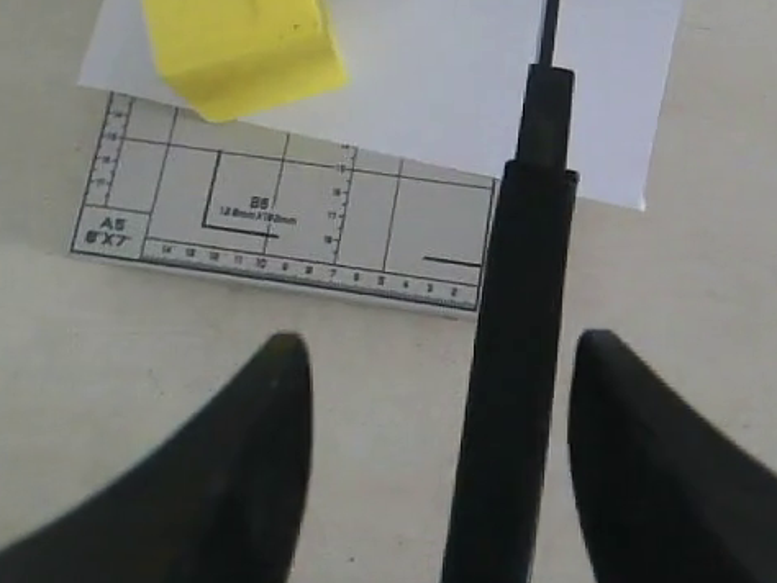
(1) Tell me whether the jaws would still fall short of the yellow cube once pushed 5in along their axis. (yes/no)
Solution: Yes.
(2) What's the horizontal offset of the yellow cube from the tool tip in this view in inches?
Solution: left by 2.8
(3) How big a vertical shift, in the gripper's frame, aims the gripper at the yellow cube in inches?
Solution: up by 0.6
